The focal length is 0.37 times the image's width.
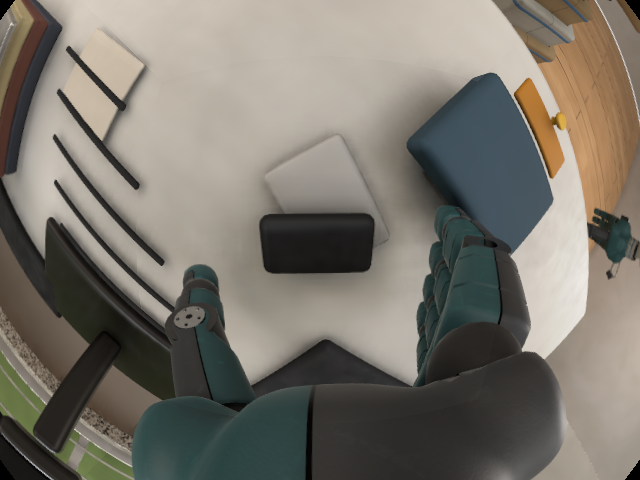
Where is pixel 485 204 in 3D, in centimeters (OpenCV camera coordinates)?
(12.3, -2.6, 14.2)

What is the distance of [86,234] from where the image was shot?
0.639ft

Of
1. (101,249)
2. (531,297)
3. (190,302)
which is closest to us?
(190,302)

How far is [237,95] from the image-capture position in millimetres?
156

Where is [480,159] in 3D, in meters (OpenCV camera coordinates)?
(0.112, -0.056, 0.130)

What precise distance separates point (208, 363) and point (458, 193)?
175mm

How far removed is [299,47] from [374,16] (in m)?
0.073

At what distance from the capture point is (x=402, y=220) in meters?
0.201

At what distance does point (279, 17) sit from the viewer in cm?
12.9

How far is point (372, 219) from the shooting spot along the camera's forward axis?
0.173 metres

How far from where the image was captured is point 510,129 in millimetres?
120

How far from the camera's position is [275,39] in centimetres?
13.8

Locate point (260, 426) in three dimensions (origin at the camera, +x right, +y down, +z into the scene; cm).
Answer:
(-0.8, 2.5, 2.3)

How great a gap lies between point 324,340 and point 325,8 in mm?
328

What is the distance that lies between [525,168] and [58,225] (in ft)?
1.782

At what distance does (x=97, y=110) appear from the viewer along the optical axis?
136 mm

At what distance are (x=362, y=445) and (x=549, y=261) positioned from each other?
0.399 meters

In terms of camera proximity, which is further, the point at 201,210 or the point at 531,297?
the point at 531,297

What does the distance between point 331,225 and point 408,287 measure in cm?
11.9

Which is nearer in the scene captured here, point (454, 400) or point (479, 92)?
point (454, 400)

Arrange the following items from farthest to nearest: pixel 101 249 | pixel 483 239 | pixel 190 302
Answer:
pixel 101 249 > pixel 190 302 > pixel 483 239

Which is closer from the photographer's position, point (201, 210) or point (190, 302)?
point (190, 302)

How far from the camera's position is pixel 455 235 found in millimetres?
105
